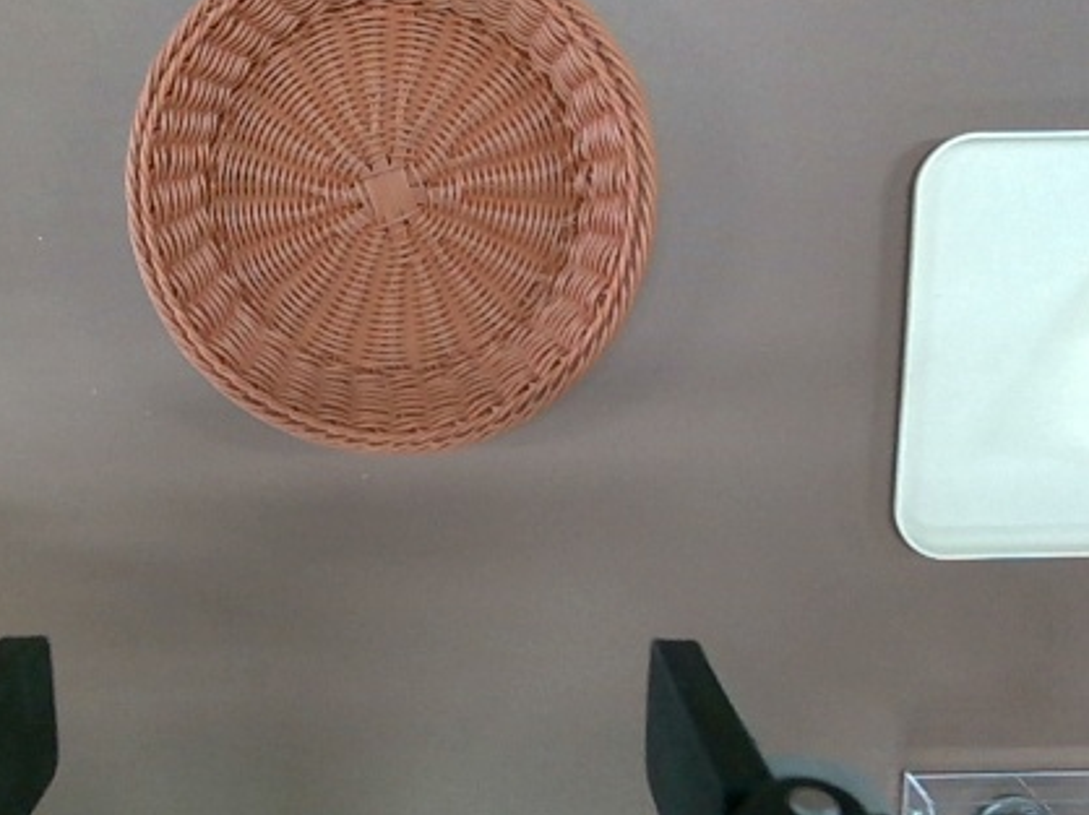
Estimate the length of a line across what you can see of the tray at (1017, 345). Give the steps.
Real span ~ 26.3 cm
Edges: (1077, 134), (1077, 553)
Span in the image = 553 - 134 = 419 px
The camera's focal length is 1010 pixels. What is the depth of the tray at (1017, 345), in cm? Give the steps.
Depth = focal length * real span / span in the image = 1010 * 26.3 / 419 = 63.4 cm
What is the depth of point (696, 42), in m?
0.590
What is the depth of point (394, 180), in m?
0.600
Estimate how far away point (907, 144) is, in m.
0.597
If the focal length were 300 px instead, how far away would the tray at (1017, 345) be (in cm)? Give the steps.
Depth = focal length * real span / span in the image = 300 * 26.3 / 419 = 18.8 cm
